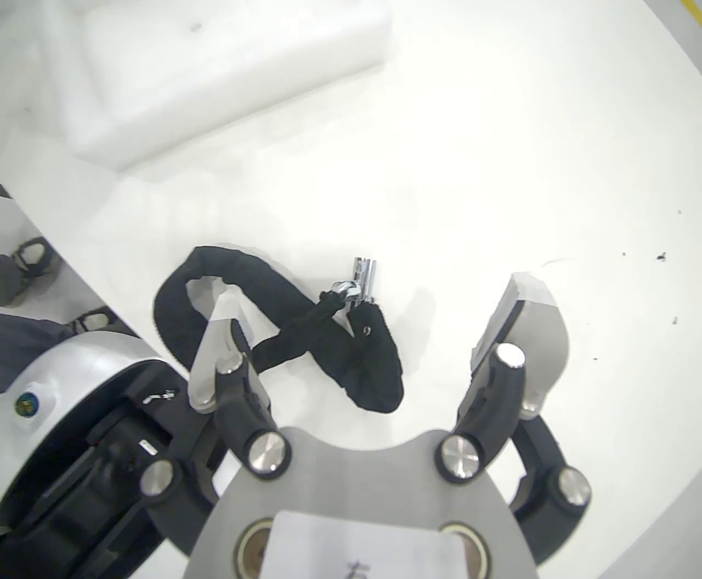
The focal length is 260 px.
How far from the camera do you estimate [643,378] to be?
0.242 meters

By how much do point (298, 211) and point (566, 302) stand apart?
247mm

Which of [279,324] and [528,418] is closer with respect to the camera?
[528,418]

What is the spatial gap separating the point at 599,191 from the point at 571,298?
99 millimetres

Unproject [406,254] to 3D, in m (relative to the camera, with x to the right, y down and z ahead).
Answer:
(0.039, -0.019, 0.222)

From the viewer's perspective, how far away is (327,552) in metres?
0.044

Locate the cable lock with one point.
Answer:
(328, 339)

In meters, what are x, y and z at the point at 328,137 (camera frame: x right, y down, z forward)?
(-0.027, -0.114, 0.213)

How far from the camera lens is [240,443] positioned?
0.066m

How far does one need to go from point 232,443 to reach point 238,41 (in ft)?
0.868

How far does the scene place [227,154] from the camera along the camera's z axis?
20.8 cm

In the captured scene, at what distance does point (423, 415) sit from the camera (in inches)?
9.11

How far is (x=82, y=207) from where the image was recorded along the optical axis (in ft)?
0.660

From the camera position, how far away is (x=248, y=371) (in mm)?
85

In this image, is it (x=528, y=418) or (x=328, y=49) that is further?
(x=328, y=49)

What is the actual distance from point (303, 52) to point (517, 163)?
7.57 inches

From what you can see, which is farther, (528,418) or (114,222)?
(114,222)

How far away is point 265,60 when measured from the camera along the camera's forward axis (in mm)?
177
